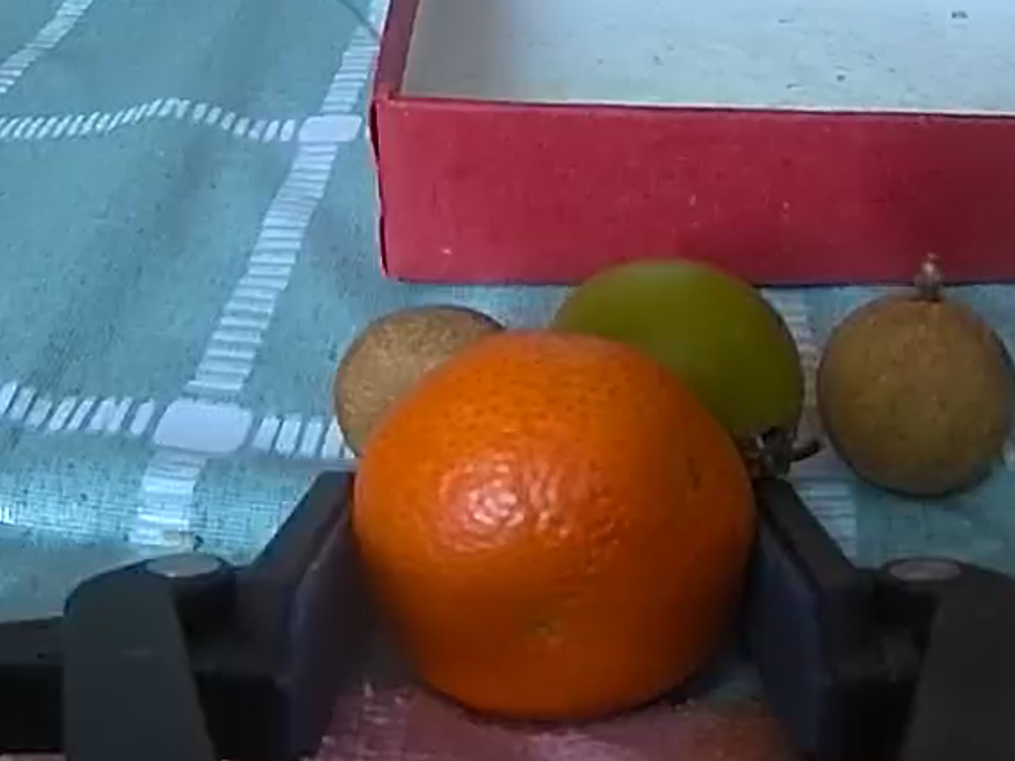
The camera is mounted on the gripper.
Prompt: Printed on a clear overhead transparency and flipped over, which side of the brown round fruit near (913, 375) would the orange near (552, 505) show up on, right or left? Return JSON.
Response: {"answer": "right"}

Prompt: Suppose the brown round fruit near (913, 375) is to be moved into the orange near (552, 505)'s column of the photo. Is the needed shift toward the right? Return JSON.
Response: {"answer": "no"}

